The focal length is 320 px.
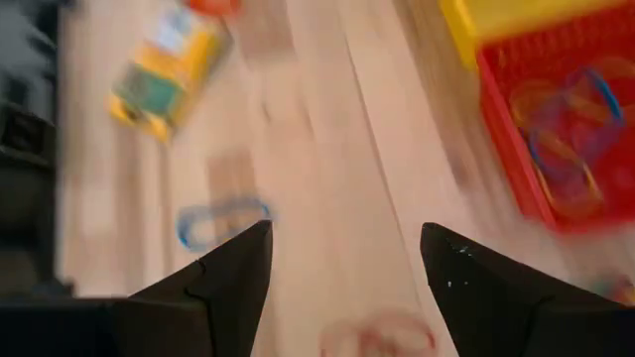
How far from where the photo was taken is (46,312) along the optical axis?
1.40 inches

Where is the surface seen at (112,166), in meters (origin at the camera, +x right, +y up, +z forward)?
(-0.177, 0.011, 0.277)

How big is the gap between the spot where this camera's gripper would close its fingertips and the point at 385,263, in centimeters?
11.4

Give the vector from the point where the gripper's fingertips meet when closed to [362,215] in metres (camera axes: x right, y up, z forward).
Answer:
(0.020, -0.007, 0.114)

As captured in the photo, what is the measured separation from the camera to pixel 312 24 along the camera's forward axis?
274mm

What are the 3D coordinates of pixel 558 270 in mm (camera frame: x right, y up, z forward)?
(144, -54, 191)

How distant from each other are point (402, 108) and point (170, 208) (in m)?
0.195

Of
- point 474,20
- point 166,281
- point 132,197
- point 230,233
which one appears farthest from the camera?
point 132,197

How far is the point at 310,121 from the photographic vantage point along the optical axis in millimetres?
250

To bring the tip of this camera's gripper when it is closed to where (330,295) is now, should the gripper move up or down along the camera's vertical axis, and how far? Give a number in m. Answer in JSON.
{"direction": "down", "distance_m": 0.058}

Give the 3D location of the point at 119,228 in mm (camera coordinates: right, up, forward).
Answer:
(-161, -40, 260)

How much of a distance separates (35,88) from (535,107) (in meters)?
0.425

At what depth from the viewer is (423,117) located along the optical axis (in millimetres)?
233

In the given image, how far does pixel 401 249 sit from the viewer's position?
21.3 centimetres

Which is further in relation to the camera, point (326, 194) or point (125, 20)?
point (125, 20)

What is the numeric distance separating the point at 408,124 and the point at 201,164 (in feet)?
0.536

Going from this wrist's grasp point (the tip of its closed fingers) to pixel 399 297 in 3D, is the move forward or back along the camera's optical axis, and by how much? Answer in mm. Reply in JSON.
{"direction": "forward", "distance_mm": 96}

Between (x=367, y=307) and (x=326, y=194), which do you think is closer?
(x=367, y=307)

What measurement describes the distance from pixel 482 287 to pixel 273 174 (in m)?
0.188

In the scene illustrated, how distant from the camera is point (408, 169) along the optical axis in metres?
0.225

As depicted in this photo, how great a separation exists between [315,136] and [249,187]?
2.49 inches

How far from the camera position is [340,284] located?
0.214 m

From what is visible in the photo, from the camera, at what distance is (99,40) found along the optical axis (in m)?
0.320

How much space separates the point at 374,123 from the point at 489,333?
18.4cm

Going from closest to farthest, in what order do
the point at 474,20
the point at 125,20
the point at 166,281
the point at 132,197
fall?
the point at 166,281, the point at 474,20, the point at 132,197, the point at 125,20

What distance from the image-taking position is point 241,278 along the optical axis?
0.246ft

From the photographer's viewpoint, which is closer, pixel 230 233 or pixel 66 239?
pixel 230 233
